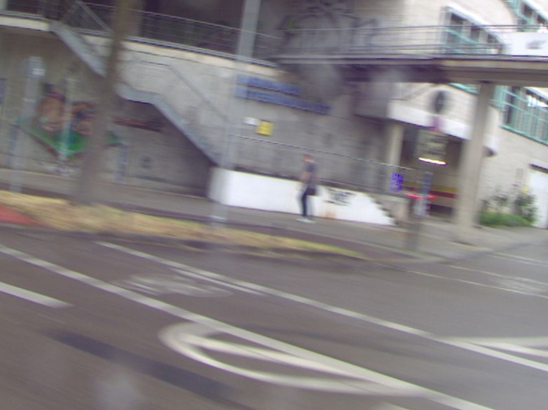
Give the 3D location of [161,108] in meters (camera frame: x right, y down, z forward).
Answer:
(-3.57, -2.97, 21.74)

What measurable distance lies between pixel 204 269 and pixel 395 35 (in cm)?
1665

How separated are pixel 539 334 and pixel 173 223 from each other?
23.4ft

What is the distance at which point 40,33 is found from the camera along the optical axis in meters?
21.9

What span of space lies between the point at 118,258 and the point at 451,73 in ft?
45.5

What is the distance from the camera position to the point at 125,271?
29.5 ft

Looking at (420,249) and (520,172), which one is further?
(520,172)

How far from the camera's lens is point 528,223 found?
38.8 m

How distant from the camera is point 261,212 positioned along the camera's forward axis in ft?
68.3

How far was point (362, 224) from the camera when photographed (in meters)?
21.9

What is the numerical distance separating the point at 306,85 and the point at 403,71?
362 cm

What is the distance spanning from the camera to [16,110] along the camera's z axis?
2360 centimetres

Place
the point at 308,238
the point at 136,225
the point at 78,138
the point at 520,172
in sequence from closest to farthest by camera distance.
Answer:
the point at 136,225 → the point at 308,238 → the point at 78,138 → the point at 520,172

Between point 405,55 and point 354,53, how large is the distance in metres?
4.57

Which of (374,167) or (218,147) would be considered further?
(374,167)

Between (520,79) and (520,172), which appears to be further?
(520,172)

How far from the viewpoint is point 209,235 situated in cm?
1238

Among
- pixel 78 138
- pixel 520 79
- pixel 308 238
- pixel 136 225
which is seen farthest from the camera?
pixel 78 138

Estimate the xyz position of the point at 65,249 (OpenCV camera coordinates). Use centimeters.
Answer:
(-298, 61, 987)

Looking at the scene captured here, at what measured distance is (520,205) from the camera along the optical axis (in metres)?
39.6

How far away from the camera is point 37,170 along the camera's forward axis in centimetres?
2340

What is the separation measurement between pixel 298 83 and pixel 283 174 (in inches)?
129

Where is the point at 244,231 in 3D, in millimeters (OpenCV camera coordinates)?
(-610, 514, 14373)
